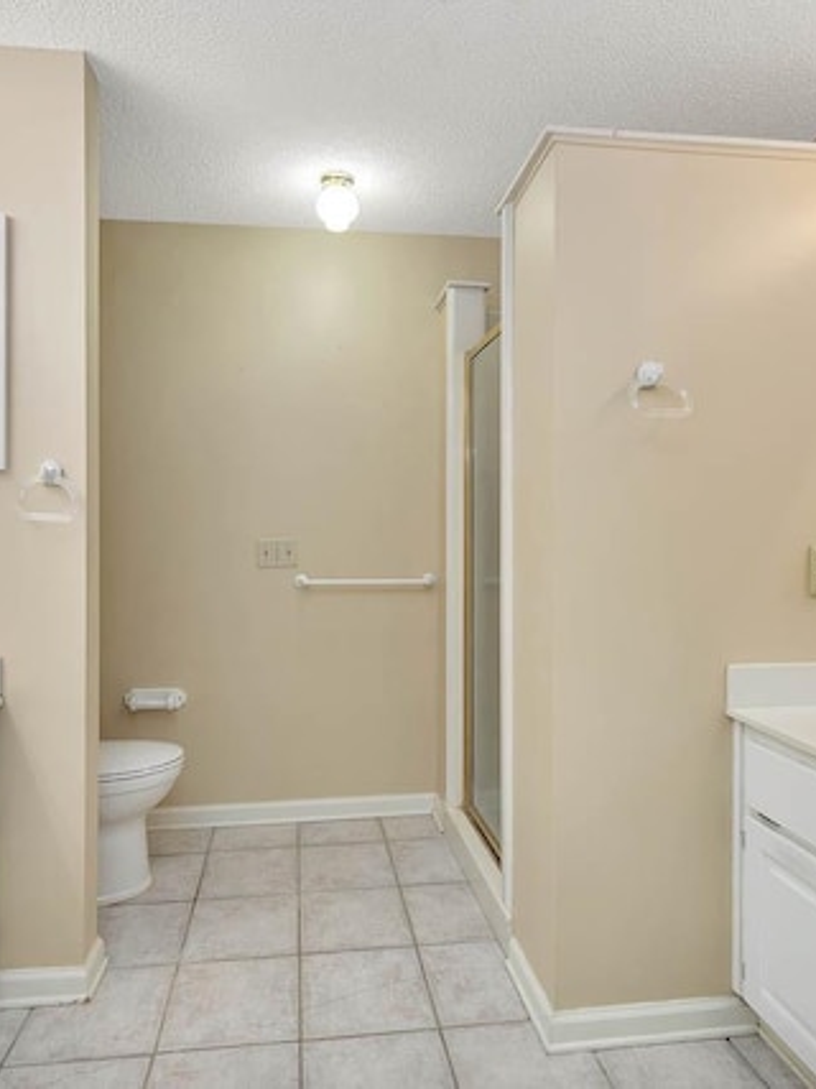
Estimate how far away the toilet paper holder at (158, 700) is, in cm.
277.3
